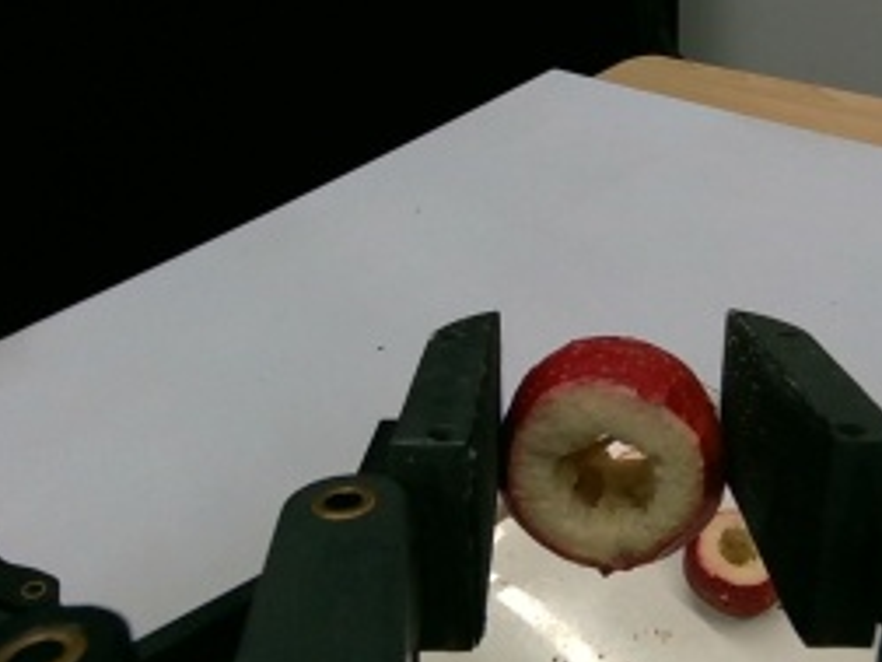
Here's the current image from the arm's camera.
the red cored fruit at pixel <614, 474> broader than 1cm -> Yes
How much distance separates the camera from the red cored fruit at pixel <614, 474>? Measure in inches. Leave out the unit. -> 3.4
